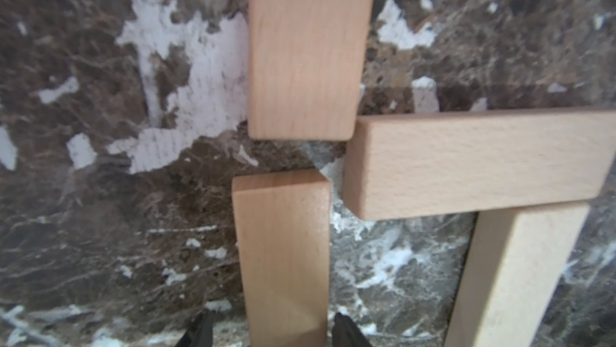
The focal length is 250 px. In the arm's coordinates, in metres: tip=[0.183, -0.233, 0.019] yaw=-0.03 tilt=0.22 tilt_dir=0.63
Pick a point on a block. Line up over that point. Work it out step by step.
Block: pixel (280, 202)
Spot straight below the gripper: (273, 329)
Error right in the image ~ 0.001 m
Error up in the image ~ 0.052 m
Image right, in the arm's axes = (cos(yaw), sin(yaw)) = (cos(-0.03), sin(-0.03)) = (1.000, -0.030)
Image up, in the arm's axes = (-sin(yaw), cos(yaw)) = (0.030, 1.000)
Move = error right * image right + error up * image up = 0.001 * (1.000, -0.030) + 0.052 * (0.030, 1.000) = (0.003, 0.052) m
Goal = tip + move = (0.183, -0.233) + (0.003, 0.052) = (0.186, -0.181) m
Distance to move = sqrt(0.003**2 + 0.052**2) = 0.052 m
Lined up before the move (within 0.02 m)? 0.052 >= 0.02, so no
